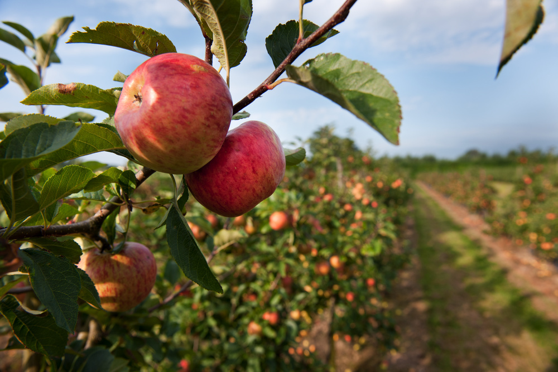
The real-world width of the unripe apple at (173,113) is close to 0.08 m.
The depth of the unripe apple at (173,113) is 0.21 m.
